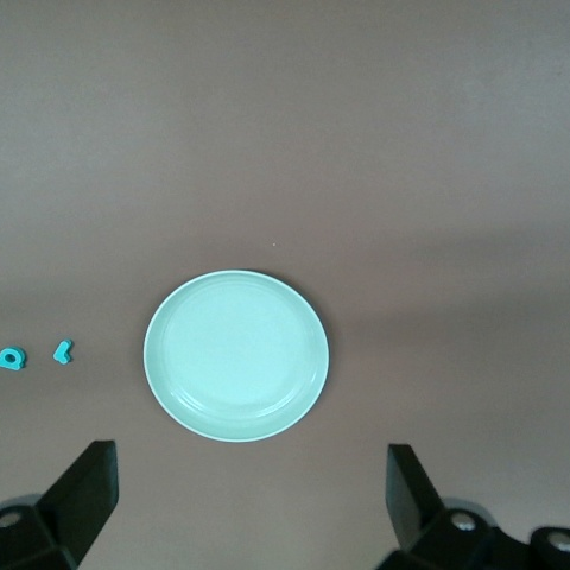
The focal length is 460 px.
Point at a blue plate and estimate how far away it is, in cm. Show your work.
Location: (238, 347)
Edges: (144, 356), (328, 356)
Apparent size = 328 - 144 = 184 px
True size: about 19.9 cm
Depth = focal length * true size / apparent size = 460 * 19.9 / 184 = 49.8 cm
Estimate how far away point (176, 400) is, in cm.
51.7
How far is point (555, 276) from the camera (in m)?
0.501
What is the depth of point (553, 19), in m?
0.441
